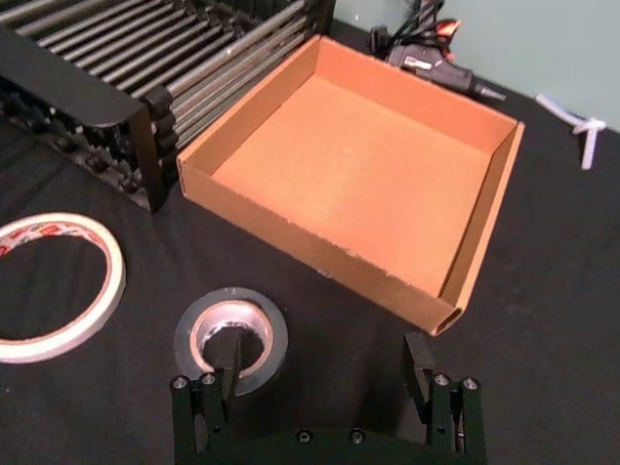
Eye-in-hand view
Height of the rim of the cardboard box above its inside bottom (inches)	1.5 inches
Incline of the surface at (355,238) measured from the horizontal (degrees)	1°
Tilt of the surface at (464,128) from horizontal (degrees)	87°
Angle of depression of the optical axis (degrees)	54°
